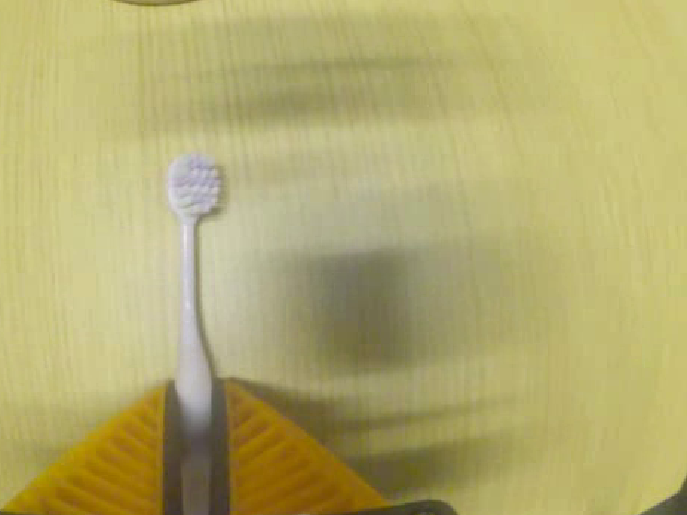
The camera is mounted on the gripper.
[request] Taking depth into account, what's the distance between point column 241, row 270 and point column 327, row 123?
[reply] 6.3 centimetres
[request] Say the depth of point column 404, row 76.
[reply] Around 16.2 centimetres.
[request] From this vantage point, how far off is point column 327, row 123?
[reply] Point column 327, row 123 sits about 15.8 centimetres away.
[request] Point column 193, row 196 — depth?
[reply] It's about 14.6 centimetres away.
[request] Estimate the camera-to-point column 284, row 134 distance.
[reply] Roughly 15.6 centimetres.
